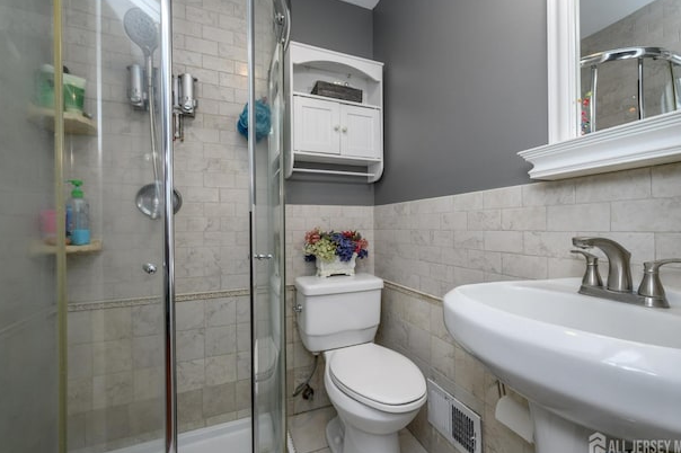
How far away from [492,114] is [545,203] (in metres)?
0.39

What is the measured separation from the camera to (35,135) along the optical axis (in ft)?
1.98

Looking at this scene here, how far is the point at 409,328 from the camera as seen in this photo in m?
1.41

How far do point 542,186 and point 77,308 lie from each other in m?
1.41

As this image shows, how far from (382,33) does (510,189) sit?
1376 millimetres

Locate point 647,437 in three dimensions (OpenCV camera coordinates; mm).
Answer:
(360, 247, 303)

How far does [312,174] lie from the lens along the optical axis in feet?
5.50

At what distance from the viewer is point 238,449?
139 centimetres

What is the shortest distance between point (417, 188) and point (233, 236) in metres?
1.04

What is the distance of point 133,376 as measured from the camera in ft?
3.06

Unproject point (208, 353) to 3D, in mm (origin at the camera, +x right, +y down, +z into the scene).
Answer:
(-698, 673, 1442)

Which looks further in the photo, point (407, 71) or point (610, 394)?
point (407, 71)

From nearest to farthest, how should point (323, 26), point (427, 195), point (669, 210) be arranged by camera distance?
point (669, 210), point (427, 195), point (323, 26)

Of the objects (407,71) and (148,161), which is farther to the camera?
(407,71)

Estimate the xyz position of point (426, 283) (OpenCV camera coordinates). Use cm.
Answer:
(43, 28, 131)

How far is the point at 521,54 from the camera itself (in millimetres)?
890

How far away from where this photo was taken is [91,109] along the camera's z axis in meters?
0.83

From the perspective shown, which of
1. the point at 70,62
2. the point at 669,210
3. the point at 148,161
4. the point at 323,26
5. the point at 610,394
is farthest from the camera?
the point at 323,26

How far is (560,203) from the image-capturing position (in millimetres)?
791

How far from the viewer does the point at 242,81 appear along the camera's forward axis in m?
1.53

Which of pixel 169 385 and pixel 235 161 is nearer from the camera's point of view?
pixel 169 385

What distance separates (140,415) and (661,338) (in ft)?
4.57

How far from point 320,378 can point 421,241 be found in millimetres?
1041
